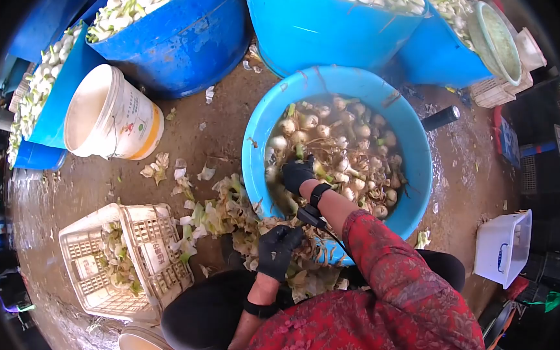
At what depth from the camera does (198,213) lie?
645 mm

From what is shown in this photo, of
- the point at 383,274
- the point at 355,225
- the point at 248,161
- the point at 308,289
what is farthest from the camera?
the point at 308,289

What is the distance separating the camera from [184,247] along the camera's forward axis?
2.052 ft

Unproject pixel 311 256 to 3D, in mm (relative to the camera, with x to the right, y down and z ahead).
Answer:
(75, 193, 442)

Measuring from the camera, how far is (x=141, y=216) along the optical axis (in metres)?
0.48

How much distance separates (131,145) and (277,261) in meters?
0.62

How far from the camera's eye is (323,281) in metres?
0.56

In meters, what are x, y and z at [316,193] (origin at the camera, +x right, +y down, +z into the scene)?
(0.079, 0.040, 0.424)

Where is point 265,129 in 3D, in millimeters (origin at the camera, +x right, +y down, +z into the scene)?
(-40, -129, 553)

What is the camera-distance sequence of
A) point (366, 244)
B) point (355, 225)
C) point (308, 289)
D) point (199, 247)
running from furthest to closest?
point (199, 247) → point (308, 289) → point (355, 225) → point (366, 244)

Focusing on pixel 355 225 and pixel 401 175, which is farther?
pixel 401 175

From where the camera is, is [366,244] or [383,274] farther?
[366,244]

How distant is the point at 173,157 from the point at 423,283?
31.46 inches

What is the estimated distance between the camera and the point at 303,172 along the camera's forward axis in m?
0.52

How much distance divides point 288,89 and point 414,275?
516mm

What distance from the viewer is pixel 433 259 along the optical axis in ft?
0.92

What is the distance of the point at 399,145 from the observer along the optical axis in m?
0.57

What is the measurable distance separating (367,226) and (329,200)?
0.373 feet

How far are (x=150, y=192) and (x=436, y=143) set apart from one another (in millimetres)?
1211

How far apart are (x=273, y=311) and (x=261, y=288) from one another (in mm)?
50

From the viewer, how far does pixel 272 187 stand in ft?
1.85

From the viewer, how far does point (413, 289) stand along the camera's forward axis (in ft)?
0.54

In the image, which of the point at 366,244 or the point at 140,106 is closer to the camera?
the point at 366,244
